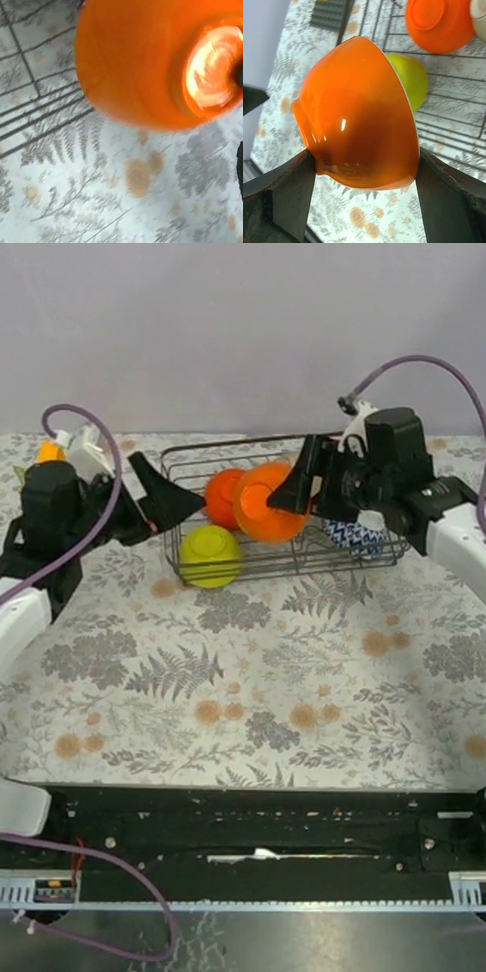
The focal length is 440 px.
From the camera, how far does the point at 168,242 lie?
548mm

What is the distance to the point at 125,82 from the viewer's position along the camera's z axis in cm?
22.4

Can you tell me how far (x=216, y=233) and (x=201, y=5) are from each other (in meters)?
0.48

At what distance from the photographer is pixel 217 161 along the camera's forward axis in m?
0.67

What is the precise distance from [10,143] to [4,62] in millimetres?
80

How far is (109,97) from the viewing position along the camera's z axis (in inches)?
9.46

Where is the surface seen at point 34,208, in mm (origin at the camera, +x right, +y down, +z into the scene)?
(-82, 82, 416)

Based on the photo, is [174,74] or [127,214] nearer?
[174,74]

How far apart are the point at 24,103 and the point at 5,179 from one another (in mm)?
78

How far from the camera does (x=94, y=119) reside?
0.50 metres

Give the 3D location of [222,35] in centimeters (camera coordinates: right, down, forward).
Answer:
(5.0, -4.2, 21.2)

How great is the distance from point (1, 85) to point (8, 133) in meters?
0.05

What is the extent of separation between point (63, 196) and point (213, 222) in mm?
272

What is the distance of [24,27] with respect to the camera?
0.45 metres

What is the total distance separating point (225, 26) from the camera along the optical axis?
8.28 inches

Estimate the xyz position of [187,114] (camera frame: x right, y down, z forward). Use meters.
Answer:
(0.034, -0.004, 0.226)

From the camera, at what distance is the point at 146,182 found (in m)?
0.54

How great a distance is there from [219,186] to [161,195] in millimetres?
141

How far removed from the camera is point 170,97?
0.22m
